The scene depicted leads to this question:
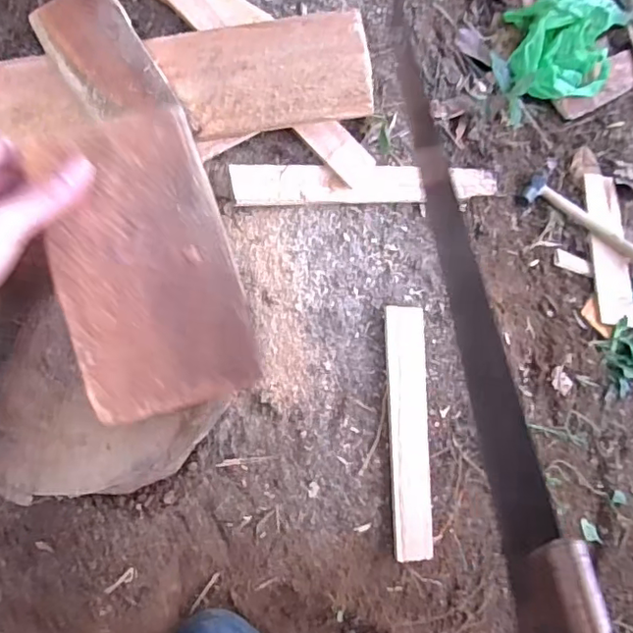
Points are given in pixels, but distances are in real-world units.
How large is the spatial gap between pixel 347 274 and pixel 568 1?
1.546 ft

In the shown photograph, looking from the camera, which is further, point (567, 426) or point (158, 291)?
point (567, 426)

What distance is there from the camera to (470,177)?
0.626 metres

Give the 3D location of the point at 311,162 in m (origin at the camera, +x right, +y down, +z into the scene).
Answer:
(-0.005, -0.156, 0.568)

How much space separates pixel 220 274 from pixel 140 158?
0.292 feet

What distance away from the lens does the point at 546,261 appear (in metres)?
0.719

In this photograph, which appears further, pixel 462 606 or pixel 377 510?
pixel 462 606

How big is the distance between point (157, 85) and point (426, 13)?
0.359 meters

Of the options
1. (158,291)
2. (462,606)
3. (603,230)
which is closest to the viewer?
(158,291)

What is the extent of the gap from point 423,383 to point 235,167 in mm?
278

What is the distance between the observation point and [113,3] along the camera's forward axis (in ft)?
1.704

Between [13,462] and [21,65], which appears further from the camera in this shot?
[21,65]

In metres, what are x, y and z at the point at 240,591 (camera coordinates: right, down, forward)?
(-0.070, 0.254, 0.537)

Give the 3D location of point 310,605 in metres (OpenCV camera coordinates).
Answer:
(-0.006, 0.273, 0.552)

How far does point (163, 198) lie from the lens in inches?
14.36

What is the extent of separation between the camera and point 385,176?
22.29 inches

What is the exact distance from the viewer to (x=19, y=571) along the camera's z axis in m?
0.523

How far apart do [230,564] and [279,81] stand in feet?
1.464

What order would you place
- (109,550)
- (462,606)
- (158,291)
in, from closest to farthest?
(158,291) → (109,550) → (462,606)

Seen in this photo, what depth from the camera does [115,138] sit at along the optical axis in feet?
1.153

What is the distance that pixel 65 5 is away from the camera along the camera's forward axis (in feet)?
1.698

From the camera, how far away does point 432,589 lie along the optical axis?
0.612m

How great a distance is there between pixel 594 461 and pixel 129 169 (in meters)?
0.642
